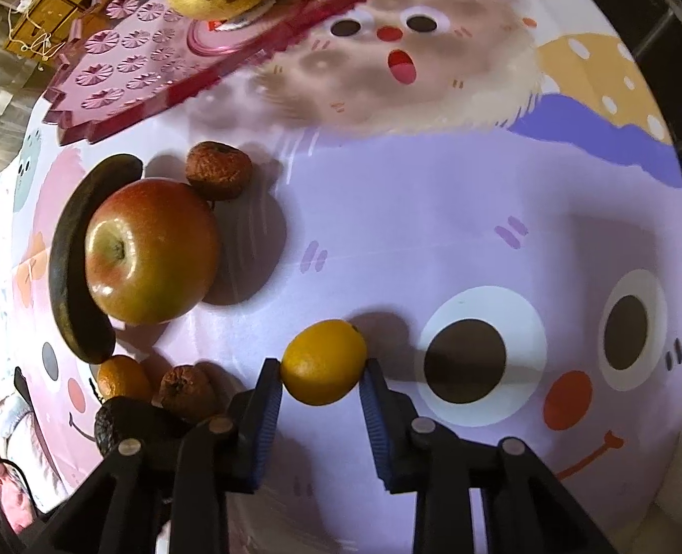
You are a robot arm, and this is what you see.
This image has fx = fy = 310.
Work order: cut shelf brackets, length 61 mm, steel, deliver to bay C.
**Question:** Camera-to-yellower mandarin at (323,362) range, in mm? A rough figure will do.
**Answer:** 107 millimetres

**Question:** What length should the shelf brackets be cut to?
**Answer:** The shelf brackets should be cut to 61 mm.

**Question:** distance the yellower mandarin at (323,362) and the apple at (150,250)
I need it in mm. A rough figure will do.
**Answer:** 78 millimetres

**Question:** 80 millimetres — is the pink tray at (158,46) closer than that to the camera? Reply YES or NO.
**Answer:** NO

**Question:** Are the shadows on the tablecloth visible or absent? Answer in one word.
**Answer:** Visible

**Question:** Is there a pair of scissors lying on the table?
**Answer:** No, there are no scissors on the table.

**Question:** please estimate depth for pixel (127,431)
I need it in mm. A rough figure will do.
**Answer:** 99 millimetres

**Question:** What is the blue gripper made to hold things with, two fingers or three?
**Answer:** Two fingers, and they're black

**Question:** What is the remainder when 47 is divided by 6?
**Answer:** The remainder is 5.

